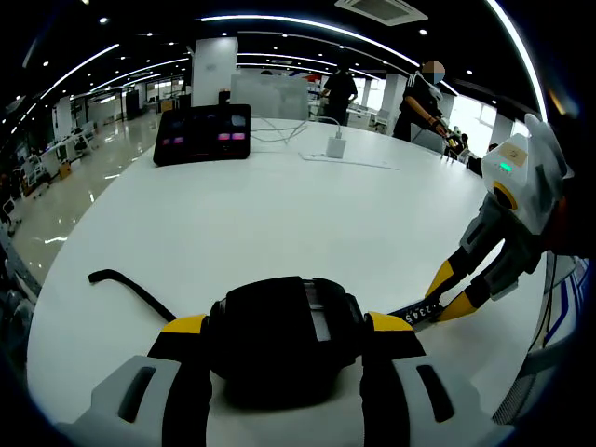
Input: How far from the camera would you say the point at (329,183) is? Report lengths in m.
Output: 0.37 metres
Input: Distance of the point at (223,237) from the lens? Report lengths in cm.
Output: 22 centimetres
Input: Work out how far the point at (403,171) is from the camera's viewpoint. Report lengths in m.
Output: 0.53 metres
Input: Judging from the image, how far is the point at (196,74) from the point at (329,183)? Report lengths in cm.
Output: 476 centimetres
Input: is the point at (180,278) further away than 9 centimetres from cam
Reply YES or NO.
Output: YES
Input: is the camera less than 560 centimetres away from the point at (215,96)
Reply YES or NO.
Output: YES
